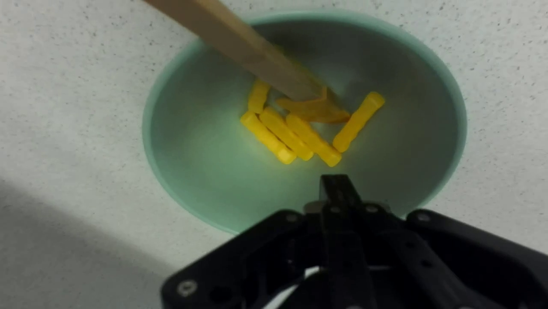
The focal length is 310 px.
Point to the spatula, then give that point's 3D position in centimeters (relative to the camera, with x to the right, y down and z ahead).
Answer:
(252, 51), at (-0.9, -4.0, 12.1)

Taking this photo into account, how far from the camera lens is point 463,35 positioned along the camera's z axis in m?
0.203

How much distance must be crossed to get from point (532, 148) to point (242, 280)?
0.951 ft

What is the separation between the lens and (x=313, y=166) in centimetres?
25.1

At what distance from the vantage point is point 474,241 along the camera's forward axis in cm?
10.4

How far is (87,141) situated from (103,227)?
0.485ft

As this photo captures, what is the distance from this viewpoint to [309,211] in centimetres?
14.0

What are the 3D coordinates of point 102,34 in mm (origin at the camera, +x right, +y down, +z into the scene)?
(-118, -82, 214)

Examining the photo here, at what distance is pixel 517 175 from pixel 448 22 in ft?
0.587

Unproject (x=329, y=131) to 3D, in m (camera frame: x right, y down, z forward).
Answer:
(0.042, -0.018, 0.245)

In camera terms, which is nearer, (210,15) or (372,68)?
(210,15)

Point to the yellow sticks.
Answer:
(267,137)

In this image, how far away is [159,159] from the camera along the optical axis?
0.173 meters

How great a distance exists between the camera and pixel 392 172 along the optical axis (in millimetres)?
203

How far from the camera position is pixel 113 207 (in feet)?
1.169

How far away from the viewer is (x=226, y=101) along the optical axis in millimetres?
217

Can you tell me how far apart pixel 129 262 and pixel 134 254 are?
1.5cm

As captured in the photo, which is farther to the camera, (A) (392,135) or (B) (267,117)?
(B) (267,117)

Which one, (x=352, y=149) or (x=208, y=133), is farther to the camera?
(x=352, y=149)
